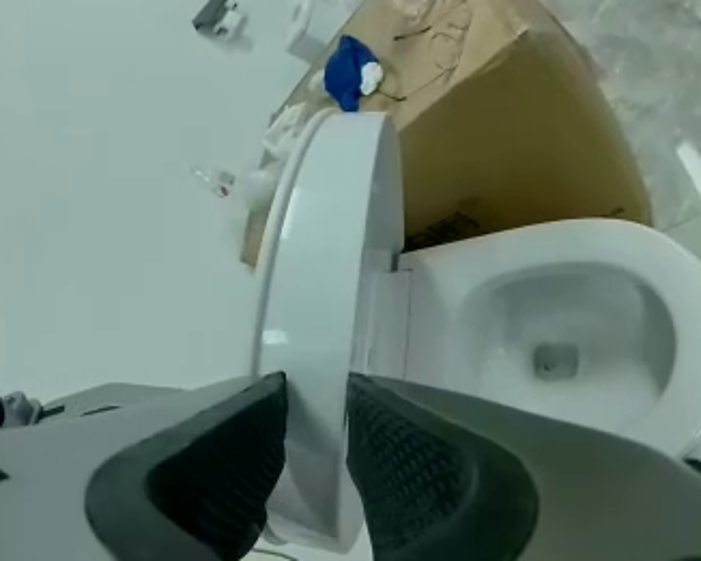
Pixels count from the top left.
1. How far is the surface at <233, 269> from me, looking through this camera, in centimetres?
Approx. 85.6 centimetres.
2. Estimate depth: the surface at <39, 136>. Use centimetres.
Approx. 57.4 centimetres.
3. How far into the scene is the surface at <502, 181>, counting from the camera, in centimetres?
Approx. 46.2 centimetres.
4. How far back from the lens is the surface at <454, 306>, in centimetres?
Approx. 47.6 centimetres.
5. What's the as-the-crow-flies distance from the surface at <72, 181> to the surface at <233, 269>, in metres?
Approx. 0.491 metres.
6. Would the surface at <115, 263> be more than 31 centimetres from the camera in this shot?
Yes.
